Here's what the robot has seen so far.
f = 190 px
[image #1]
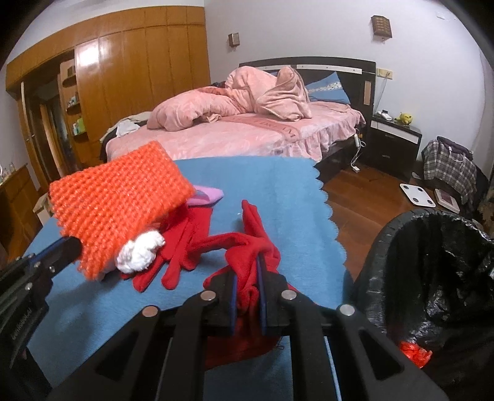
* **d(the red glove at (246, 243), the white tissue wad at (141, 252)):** 0.104 meters
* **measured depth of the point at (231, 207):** 0.254 meters
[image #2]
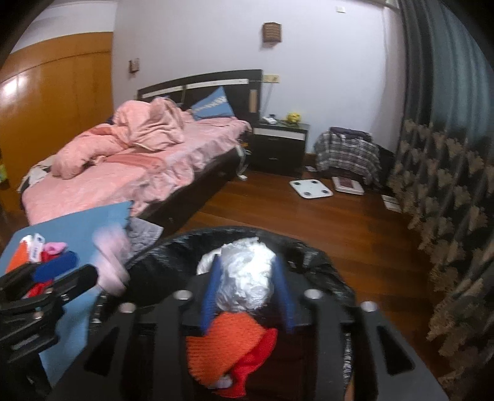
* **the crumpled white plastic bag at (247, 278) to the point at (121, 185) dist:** 0.816 meters
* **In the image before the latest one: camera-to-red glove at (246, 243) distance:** 0.118 meters
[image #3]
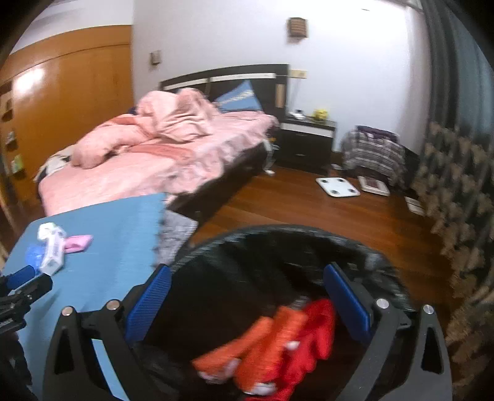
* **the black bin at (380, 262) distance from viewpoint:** 0.206 meters
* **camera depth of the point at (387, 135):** 1.295 meters
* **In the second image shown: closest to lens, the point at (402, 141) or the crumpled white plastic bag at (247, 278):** The crumpled white plastic bag at (247, 278)
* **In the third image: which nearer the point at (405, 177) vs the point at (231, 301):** The point at (231, 301)
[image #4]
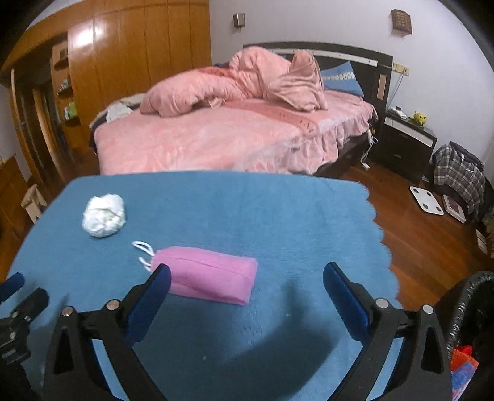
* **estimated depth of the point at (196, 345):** 0.110 meters
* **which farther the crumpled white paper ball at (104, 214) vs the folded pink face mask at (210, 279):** The crumpled white paper ball
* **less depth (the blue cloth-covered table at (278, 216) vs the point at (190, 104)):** The blue cloth-covered table at (278, 216)
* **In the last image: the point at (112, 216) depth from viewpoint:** 0.176 meters
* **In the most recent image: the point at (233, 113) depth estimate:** 0.707 meters
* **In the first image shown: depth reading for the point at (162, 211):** 0.174 meters
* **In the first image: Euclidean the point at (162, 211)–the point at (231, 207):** 0.101 meters
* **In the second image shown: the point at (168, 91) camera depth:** 2.022 meters
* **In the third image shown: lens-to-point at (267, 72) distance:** 1.618 meters
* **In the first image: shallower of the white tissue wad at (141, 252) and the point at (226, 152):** The white tissue wad at (141, 252)
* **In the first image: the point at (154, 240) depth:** 0.164 meters
